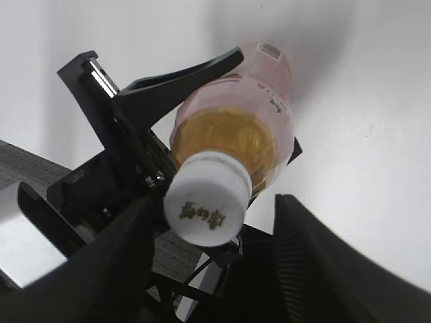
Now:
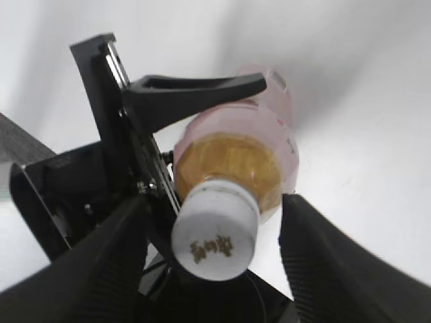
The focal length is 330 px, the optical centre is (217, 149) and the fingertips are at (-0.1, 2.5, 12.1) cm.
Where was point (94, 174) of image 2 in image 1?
[106, 180]
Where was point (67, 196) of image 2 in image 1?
[88, 206]
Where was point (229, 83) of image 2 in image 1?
[210, 64]
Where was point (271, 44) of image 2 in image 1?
[258, 19]
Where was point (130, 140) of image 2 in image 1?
[128, 141]
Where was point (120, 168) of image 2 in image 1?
[127, 169]
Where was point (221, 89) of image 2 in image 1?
[200, 72]
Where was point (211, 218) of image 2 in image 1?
[196, 186]
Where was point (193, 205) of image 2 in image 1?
[179, 178]
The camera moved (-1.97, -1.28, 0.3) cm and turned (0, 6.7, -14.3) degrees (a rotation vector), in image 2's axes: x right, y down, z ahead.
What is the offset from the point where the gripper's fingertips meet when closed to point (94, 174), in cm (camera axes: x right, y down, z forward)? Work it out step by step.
Match in image 1: (106, 180)
Lens distortion: small
Corrected for the turn = (106, 180) rotated by (0, -6.7, 14.3) degrees = (57, 147)
Shift in x = 57 - 94 = -37 px
Pixels from centre = 57 - 217 = -160 px
Depth = (focal length * move right - pixels from centre * move ahead) / shift = (330 * (-1.97) - (-160) * 0.3) / (-37) = (-650.1 - (-48)) / (-37) = -602.1 / (-37) = 16.3 cm
Right of the camera = (x - centre x) * depth / focal length = (94 - 217) * 16.3 / 330 = -6.1 cm
Down from the camera = (y - centre y) * depth / focal length = (174 - 149) * 16.3 / 330 = 1.2 cm
Offset = (right, down, depth) - fingertips = (-6.1, 1.2, 16.3) - (-0.1, 2.5, 12.1) = (-6.0, -1.3, 4.2) cm
Between the fingers? no
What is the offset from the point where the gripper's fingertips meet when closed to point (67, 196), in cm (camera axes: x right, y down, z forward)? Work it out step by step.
Match in image 1: (88, 206)
Lens distortion: small
Corrected for the turn = (88, 206) rotated by (0, -6.7, 14.3) degrees = (31, 169)
Shift in x = 31 - 67 = -36 px
Pixels from centre = 31 - 217 = -186 px
Depth = (focal length * move right - pixels from centre * move ahead) / shift = (330 * (-1.97) - (-186) * 0.3) / (-36) = (-650.1 - (-55.8)) / (-36) = -594.3 / (-36) = 16.5 cm
Right of the camera = (x - centre x) * depth / focal length = (67 - 217) * 16.5 / 330 = -7.5 cm
Down from the camera = (y - centre y) * depth / focal length = (196 - 149) * 16.5 / 330 = 2.4 cm
Offset = (right, down, depth) - fingertips = (-7.5, 2.4, 16.5) - (-0.1, 2.5, 12.1) = (-7.4, -0.1, 4.4) cm
Between the fingers? no
